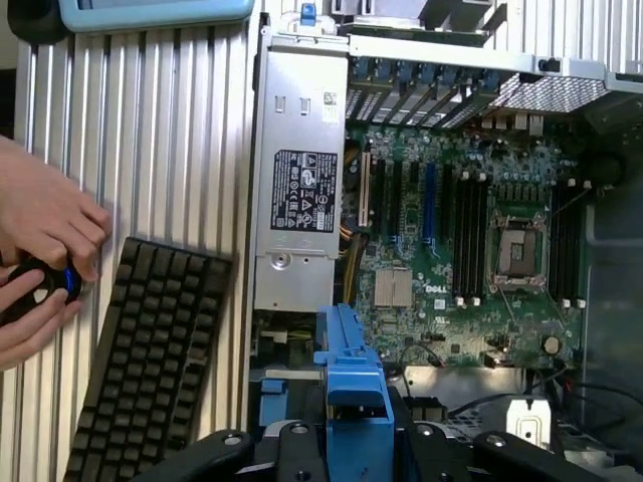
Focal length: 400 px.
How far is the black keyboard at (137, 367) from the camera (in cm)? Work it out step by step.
Actual size ≈ 12.3 cm
Edge pixels: (95, 357), (204, 384)
Apparent size = √((204 - 95)² + (384 - 357)²) = 112 px
Depth = focal length · actual size / apparent size = 400 · 12.3 / 112 = 43.9 cm
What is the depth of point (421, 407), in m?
0.403
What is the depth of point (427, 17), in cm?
46.9
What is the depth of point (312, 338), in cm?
40.0
